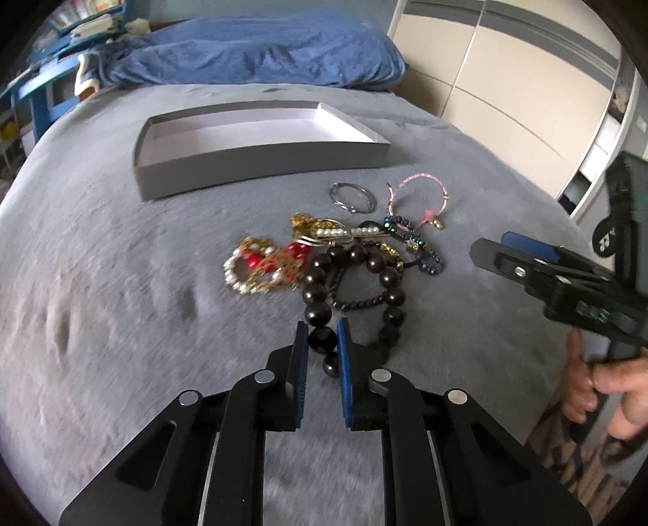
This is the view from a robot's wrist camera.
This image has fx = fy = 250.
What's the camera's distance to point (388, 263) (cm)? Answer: 18.6 cm.
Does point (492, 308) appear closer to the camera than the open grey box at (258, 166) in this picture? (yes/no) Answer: Yes.
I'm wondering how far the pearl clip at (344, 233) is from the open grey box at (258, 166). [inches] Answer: 4.2 in.
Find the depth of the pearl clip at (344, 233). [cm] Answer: 19.9 cm.
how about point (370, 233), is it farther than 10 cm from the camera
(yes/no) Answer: Yes.
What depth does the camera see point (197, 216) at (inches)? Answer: 7.2 in.
